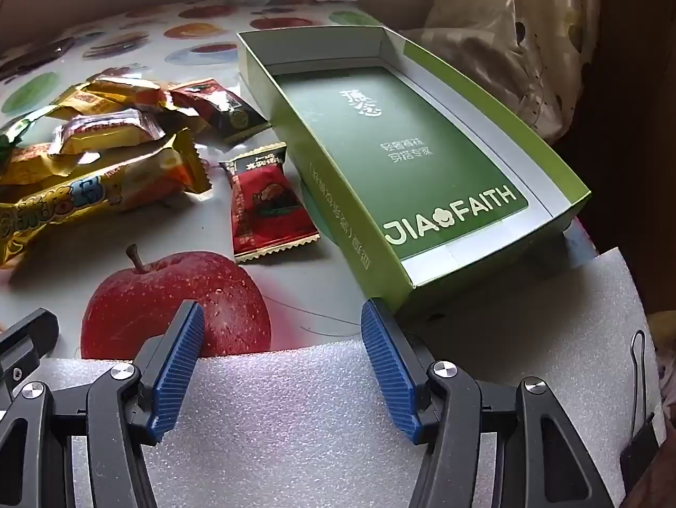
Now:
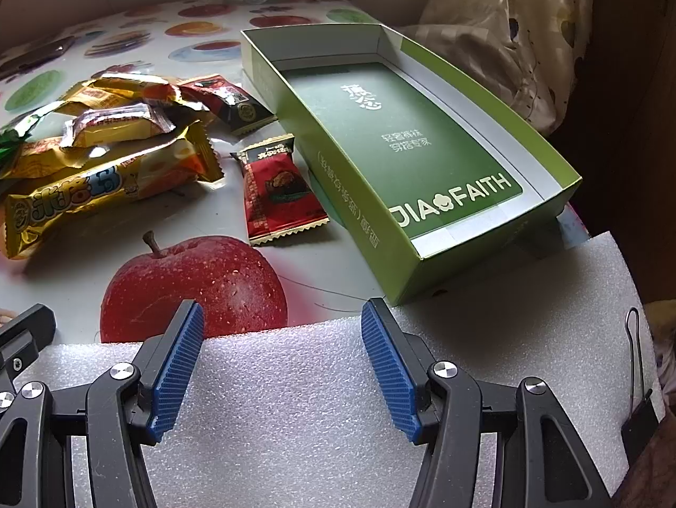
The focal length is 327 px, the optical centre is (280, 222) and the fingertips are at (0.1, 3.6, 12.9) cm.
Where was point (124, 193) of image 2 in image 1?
[108, 204]
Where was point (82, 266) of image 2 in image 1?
[64, 279]
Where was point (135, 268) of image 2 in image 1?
[116, 283]
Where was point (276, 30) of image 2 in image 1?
[274, 33]
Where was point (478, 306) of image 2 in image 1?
[477, 331]
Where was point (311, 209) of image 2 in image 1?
[300, 225]
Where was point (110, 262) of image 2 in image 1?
[92, 276]
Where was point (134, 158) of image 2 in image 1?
[118, 168]
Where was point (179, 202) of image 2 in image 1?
[164, 215]
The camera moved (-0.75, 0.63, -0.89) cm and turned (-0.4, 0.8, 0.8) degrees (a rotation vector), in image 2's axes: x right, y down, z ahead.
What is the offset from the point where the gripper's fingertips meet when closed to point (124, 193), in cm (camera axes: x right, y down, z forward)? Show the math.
In image 1: (108, 204)
Lens distortion: too large to triangulate
Estimated depth ≈ 15.3 cm
Right of the camera ≈ -7.9 cm
Down from the camera ≈ -1.5 cm
From the fingertips = (right, down, depth) − fingertips = (-7.9, -1.5, 15.3) − (0.1, 3.6, 12.9) = (-8.0, -5.1, 2.4) cm
Between the fingers? no
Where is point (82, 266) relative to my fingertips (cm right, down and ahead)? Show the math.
In image 1: (64, 279)
Lens distortion: too large to triangulate
Estimated depth ≈ 14.1 cm
Right of the camera ≈ -9.9 cm
Down from the camera ≈ 2.2 cm
From the fingertips = (right, down, depth) − fingertips = (-9.9, 2.2, 14.1) − (0.1, 3.6, 12.9) = (-10.0, -1.4, 1.2) cm
Between the fingers? no
